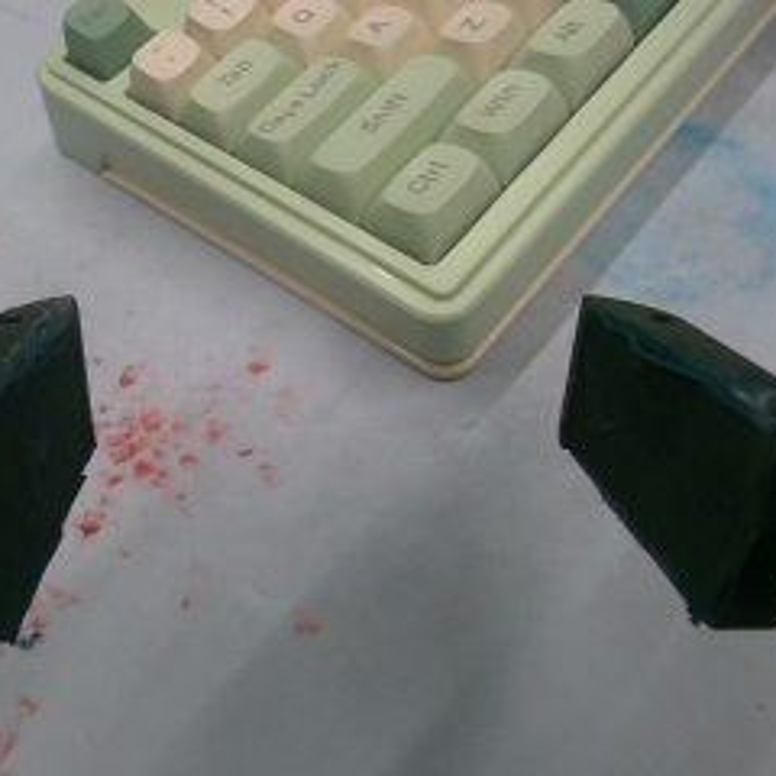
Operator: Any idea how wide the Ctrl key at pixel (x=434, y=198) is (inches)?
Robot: 0.9
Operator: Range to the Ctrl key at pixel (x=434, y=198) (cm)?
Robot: 13.1
